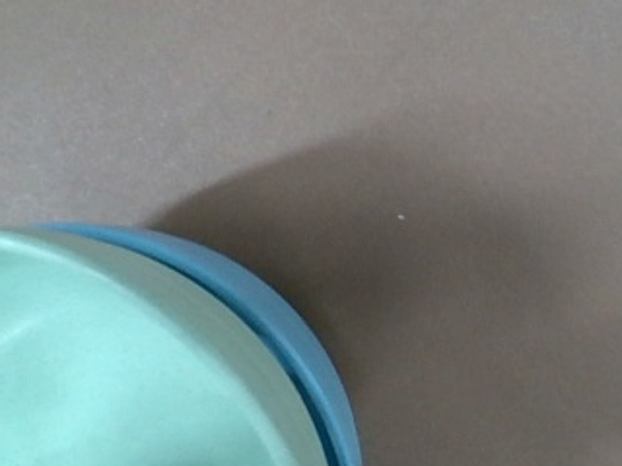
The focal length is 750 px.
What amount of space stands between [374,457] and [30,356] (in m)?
0.096

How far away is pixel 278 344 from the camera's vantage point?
0.525 feet

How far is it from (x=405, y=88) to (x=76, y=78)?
9.4 cm

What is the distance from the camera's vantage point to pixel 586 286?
192 millimetres

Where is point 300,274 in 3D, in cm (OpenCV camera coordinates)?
(-0.3, 1.2, 21.3)

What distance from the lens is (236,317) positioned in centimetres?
15.6

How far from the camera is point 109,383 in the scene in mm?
192

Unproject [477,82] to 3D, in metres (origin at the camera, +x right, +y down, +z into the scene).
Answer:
(0.043, -0.039, 0.191)

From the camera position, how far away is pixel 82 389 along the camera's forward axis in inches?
7.62

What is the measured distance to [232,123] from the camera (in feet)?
0.690

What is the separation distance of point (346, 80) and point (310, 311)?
6.5cm

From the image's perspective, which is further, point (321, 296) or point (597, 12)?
point (321, 296)

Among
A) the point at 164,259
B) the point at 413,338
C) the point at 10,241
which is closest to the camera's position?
the point at 10,241

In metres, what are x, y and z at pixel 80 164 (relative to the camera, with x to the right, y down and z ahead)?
(-0.066, -0.020, 0.225)

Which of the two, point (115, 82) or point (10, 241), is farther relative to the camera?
point (115, 82)

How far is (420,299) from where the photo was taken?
0.204 metres

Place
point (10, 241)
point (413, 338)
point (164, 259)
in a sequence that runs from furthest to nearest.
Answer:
point (413, 338)
point (164, 259)
point (10, 241)

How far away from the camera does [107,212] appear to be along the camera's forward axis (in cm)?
22.5

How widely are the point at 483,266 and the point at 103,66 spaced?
11.9cm

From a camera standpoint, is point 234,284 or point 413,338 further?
point 413,338

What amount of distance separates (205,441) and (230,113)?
0.287ft

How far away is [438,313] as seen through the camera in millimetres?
204

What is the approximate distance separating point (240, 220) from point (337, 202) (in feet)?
0.094
